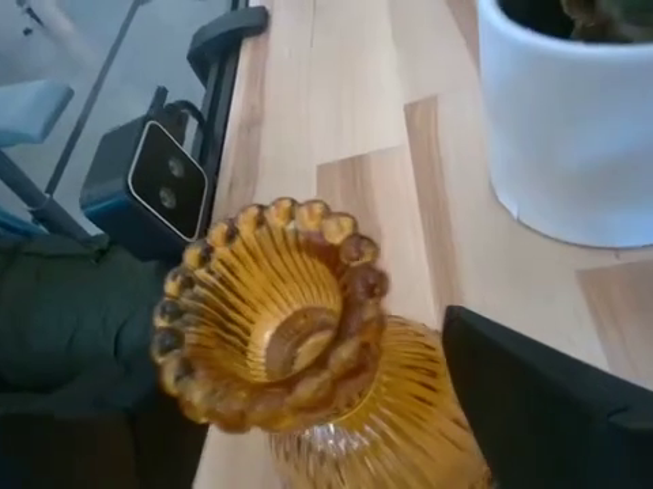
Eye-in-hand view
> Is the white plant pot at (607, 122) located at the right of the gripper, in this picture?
yes
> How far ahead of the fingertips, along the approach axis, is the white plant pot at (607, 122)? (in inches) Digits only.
0.3
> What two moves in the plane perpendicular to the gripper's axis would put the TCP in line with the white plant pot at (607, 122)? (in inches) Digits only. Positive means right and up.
[2.4, 1.9]
